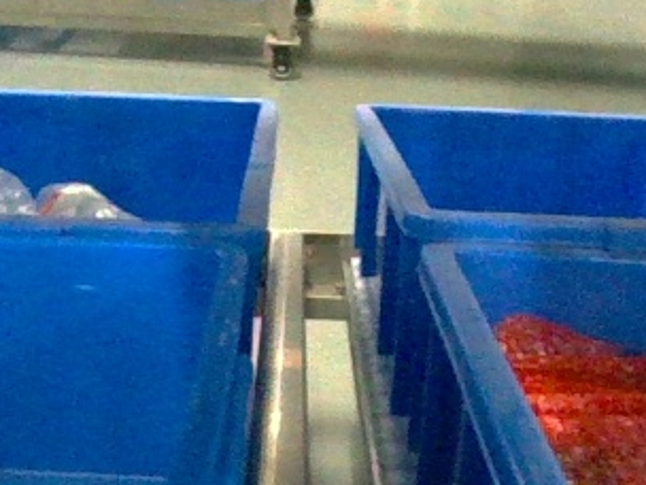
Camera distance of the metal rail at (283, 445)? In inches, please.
Approximately 22.5 inches.
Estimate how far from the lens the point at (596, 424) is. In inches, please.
Approximately 17.4 inches.
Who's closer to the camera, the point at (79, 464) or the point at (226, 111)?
The point at (79, 464).
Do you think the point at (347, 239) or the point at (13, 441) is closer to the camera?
The point at (13, 441).
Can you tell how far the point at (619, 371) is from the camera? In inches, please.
Approximately 18.9 inches.
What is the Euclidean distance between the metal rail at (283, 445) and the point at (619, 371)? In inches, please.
Approximately 8.7 inches.
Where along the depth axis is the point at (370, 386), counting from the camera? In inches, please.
Approximately 27.4 inches.
